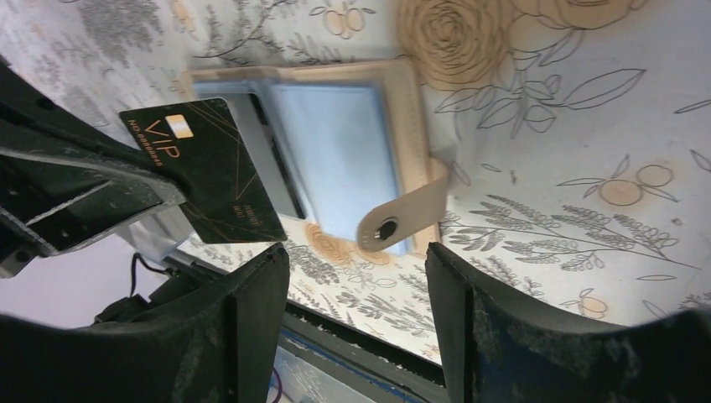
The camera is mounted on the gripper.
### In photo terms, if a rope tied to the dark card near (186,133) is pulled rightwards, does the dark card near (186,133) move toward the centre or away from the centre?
toward the centre

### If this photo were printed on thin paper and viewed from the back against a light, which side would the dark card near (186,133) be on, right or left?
right

